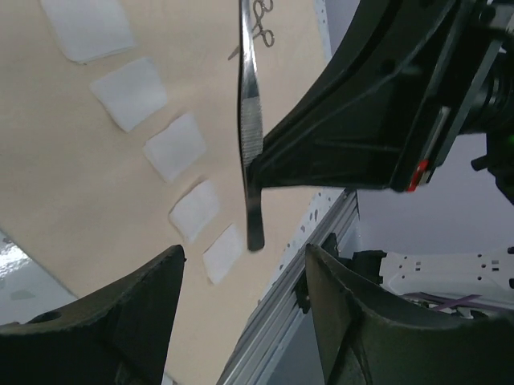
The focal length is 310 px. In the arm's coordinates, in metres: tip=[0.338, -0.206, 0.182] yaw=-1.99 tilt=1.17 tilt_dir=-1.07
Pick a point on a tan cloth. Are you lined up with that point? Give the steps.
Tan cloth: at (86, 204)
Where the gripper would land if it went straight down: (71, 223)
Offset right in the image ~ 0.011 m
Offset up in the image ~ 0.014 m
Image right, in the arm's axes = (cos(yaw), sin(yaw)) = (cos(-1.99), sin(-1.99)) = (-0.407, -0.913)
Image up, in the arm's axes = (-sin(yaw), cos(yaw)) = (0.913, -0.407)
Move = offset right * image right + offset up * image up = 0.011 * (-0.407, -0.913) + 0.014 * (0.913, -0.407) = (0.008, -0.016) m
Goal = tip + move = (0.338, -0.206) + (0.008, -0.016) = (0.346, -0.222) m
Length of the move = sqrt(0.008**2 + (-0.016)**2) = 0.018 m
Lined up (within 0.02 m)? 0.018 < 0.02, so yes
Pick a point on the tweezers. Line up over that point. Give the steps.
Tweezers: at (249, 98)
Where the gripper would land if it went straight down: (71, 223)
Offset right in the image ~ -0.011 m, after correcting for the viewing angle (in raw pixels, the point is right of the landing spot)
Offset up in the image ~ 0.065 m
Image right, in the arm's axes = (cos(yaw), sin(yaw)) = (cos(-1.99), sin(-1.99)) = (-0.407, -0.913)
Image up, in the arm's axes = (-sin(yaw), cos(yaw)) = (0.913, -0.407)
Move = offset right * image right + offset up * image up = -0.011 * (-0.407, -0.913) + 0.065 * (0.913, -0.407) = (0.064, -0.016) m
Goal = tip + move = (0.338, -0.206) + (0.064, -0.016) = (0.402, -0.222) m
Length of the move = sqrt(0.064**2 + (-0.016)**2) = 0.066 m
Already lined up (within 0.02 m)? 0.066 >= 0.02, so no
